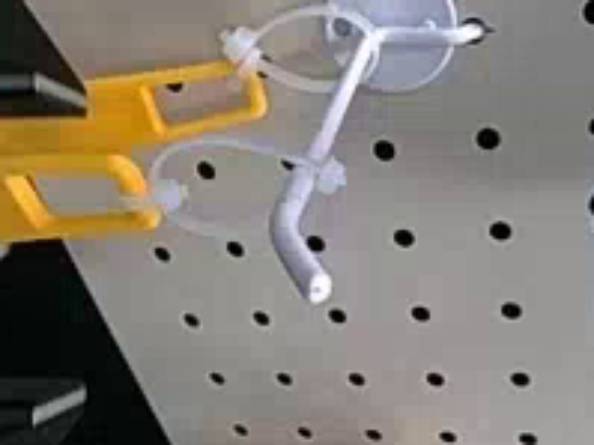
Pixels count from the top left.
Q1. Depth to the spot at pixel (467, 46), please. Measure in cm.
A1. 16.1 centimeters

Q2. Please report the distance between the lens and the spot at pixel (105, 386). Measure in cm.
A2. 37.9 centimeters

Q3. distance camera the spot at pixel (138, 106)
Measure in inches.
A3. 6.8 inches

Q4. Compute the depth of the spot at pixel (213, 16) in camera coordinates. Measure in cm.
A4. 18.0 centimeters

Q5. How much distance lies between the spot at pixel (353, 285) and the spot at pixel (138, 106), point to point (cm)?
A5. 8.7 centimeters

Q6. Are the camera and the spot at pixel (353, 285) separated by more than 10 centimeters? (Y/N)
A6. Y

